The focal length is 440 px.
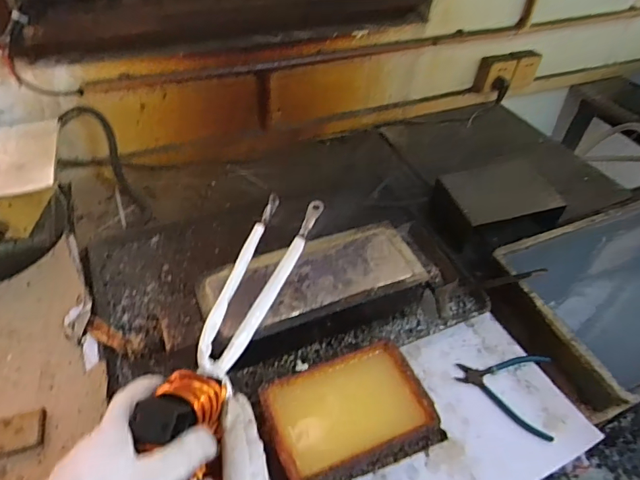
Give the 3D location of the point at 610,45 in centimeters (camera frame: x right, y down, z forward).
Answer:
(88.1, -59.2, 134.9)

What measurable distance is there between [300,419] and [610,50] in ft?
4.82

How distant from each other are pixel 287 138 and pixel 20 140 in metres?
0.56

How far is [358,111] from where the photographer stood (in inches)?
45.29

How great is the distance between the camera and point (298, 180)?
99.6cm

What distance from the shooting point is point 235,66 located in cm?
93.7

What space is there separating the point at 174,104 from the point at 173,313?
52.2cm

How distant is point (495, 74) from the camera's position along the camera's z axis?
1.22m

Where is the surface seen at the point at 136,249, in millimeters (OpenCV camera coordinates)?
(-340, 18, 823)

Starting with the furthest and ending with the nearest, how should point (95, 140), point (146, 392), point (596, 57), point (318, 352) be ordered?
point (596, 57) → point (95, 140) → point (318, 352) → point (146, 392)

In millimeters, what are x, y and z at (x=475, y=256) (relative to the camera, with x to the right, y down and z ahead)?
(309, 33, 881)

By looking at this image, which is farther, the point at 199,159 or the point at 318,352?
the point at 199,159

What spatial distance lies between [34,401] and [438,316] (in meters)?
0.63

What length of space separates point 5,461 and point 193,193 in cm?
56.0

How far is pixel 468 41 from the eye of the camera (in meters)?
1.13

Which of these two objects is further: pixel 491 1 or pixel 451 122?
pixel 451 122

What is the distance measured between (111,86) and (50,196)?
24.5 cm

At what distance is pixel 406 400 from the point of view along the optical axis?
0.56 meters

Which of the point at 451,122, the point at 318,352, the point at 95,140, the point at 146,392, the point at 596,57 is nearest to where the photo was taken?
the point at 146,392

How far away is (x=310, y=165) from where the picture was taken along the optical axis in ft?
3.39

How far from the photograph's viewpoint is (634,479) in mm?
1475

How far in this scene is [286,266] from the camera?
1.773 ft

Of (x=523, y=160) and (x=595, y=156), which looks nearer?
(x=523, y=160)
